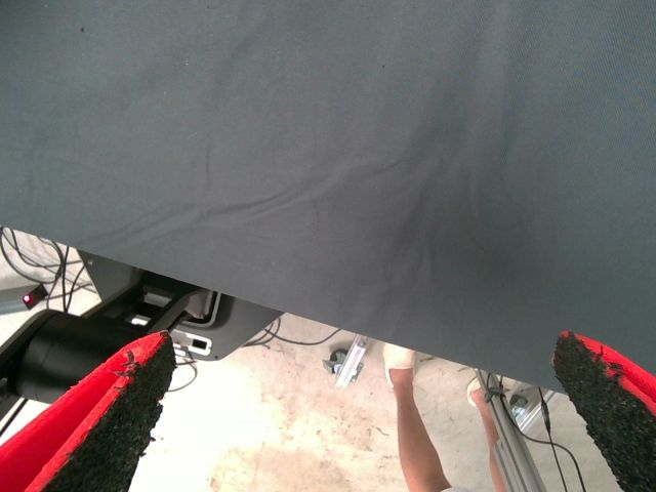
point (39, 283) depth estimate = 1305 millimetres
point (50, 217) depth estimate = 280 millimetres
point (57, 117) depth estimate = 248 millimetres
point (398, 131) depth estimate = 245 millimetres
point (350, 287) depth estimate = 299 millimetres
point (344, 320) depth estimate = 313 millimetres
